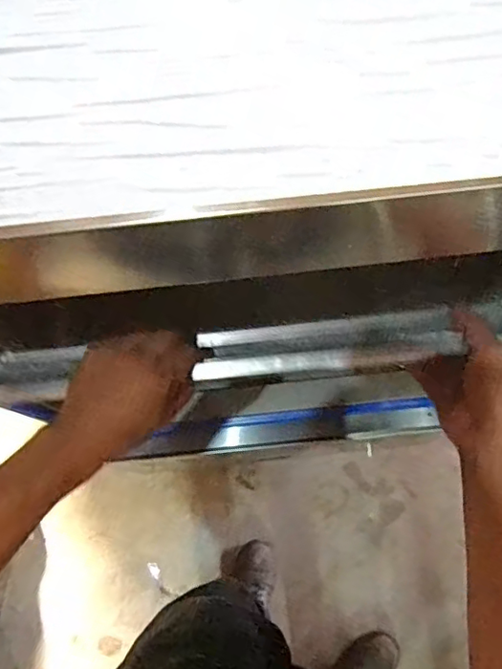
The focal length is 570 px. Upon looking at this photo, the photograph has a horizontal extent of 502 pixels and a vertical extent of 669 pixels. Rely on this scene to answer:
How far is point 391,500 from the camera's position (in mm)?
1435

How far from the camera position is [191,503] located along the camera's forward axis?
1.439 metres

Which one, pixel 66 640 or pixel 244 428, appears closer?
pixel 244 428

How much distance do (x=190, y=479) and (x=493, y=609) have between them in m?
1.113

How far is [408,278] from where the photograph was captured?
1.820 ft

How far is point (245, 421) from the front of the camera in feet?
3.510

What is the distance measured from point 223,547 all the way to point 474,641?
1.117m

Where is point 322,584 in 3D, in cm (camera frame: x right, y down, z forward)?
(17.6, 60.9, 136.5)

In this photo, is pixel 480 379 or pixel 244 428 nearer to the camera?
pixel 480 379

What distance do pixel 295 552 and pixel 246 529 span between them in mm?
137

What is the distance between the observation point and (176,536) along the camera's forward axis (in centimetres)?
143.8

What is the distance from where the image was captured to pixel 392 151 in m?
0.201

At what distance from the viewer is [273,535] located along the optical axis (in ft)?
4.676

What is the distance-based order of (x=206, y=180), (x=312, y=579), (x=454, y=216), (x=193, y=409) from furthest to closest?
(x=312, y=579), (x=193, y=409), (x=454, y=216), (x=206, y=180)

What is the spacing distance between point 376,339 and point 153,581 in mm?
1150

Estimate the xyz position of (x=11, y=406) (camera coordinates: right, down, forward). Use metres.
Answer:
(-0.213, 0.065, 0.523)

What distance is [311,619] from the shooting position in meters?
1.341

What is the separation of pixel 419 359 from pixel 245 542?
104.8 cm

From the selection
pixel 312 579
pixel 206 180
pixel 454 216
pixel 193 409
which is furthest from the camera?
pixel 312 579

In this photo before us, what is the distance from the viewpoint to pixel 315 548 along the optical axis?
1397 mm

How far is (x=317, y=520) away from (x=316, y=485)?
0.285 feet

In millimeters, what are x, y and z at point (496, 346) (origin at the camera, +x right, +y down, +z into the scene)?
(204, 10, 461)

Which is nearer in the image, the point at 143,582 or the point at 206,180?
the point at 206,180
